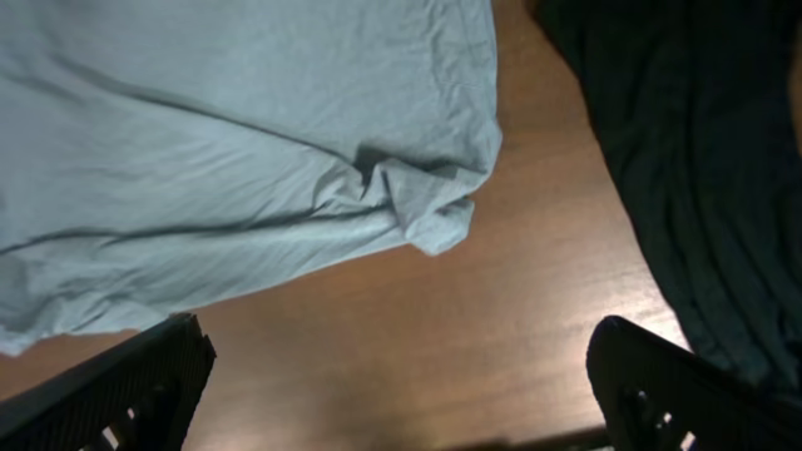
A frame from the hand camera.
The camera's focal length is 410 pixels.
[request] If the wrist turned the camera away from the cloth @ column 248, row 139, would it be turning right or left?
[reply] Right
[request] Which side should I shove the dark garment @ column 681, row 62 from, right or left, so it slides out of the frame across the more distant side edge?
[reply] Right
